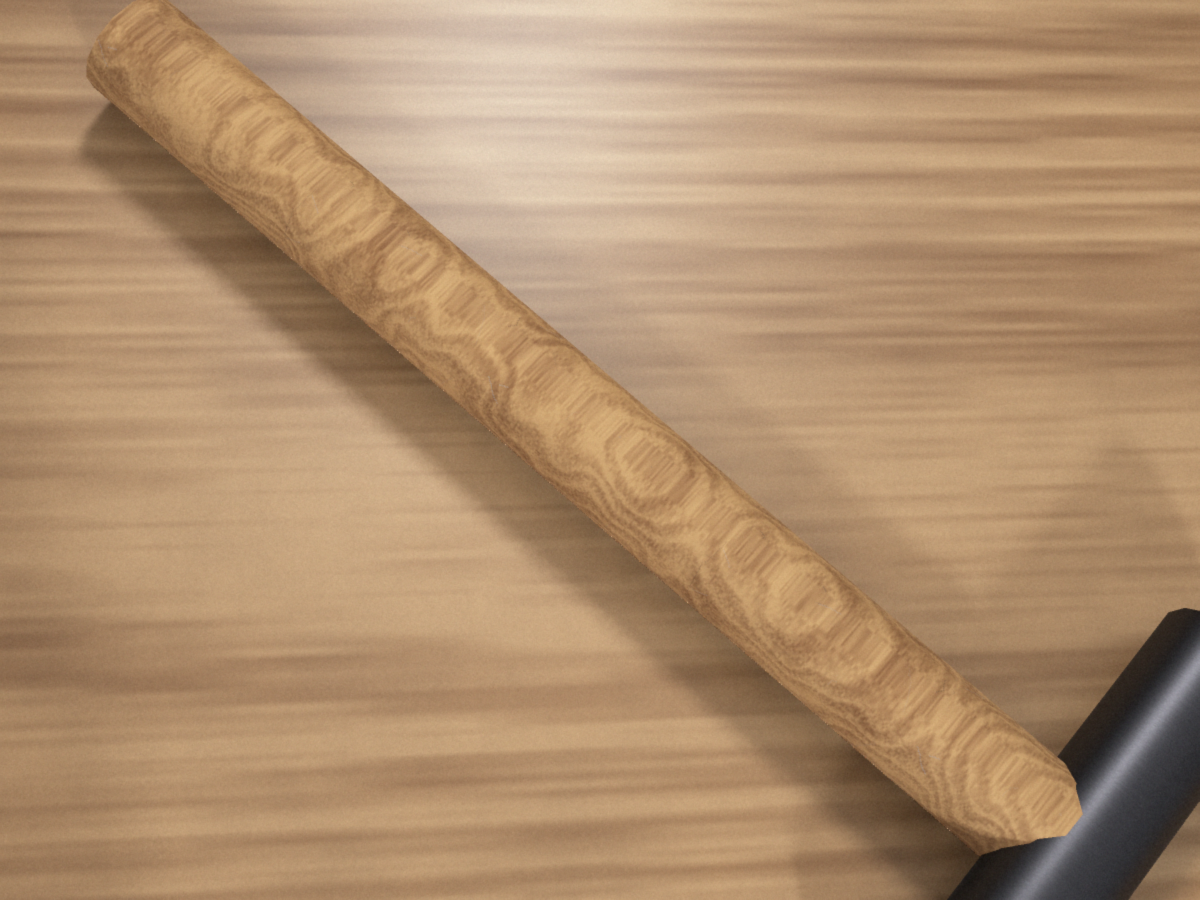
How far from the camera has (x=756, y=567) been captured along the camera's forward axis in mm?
362

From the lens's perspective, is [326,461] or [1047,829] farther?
[326,461]

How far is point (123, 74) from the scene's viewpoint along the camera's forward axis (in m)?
0.390

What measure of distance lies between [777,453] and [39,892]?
6.85 inches

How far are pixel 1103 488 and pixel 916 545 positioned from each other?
46 mm

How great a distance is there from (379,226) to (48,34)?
0.325 ft

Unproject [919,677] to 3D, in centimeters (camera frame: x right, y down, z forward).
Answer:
(6.2, 4.4, 35.8)

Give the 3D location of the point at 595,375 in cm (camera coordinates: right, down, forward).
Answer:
(-0.1, -1.5, 37.5)

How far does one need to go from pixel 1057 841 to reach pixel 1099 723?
2.8cm

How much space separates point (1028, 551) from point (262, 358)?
170mm

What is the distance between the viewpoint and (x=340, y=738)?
364mm

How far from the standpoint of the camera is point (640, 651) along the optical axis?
37.9 cm

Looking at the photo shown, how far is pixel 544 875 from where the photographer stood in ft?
1.179

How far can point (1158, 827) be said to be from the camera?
1.161 ft

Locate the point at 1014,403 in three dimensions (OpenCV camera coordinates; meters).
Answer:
(0.093, -0.010, 0.412)

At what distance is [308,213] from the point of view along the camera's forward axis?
0.381 metres

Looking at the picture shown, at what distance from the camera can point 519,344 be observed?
37.3 centimetres

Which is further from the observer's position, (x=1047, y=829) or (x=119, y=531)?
(x=119, y=531)

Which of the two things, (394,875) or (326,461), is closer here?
(394,875)

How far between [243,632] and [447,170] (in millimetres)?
116

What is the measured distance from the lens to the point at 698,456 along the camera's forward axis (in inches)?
14.73
